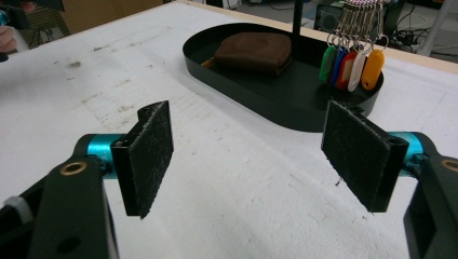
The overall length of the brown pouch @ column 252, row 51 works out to 109 millimeters.
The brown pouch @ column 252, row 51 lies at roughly 335 millimeters from the camera.
